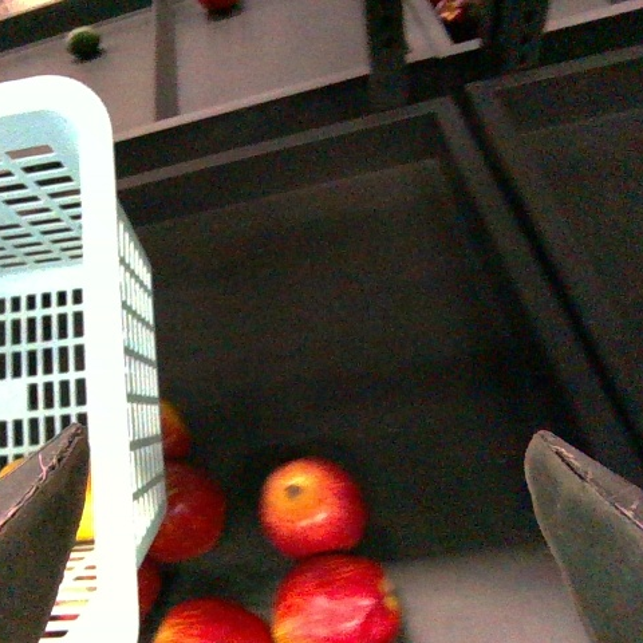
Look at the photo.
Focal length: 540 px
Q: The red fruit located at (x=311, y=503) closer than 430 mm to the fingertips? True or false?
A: True.
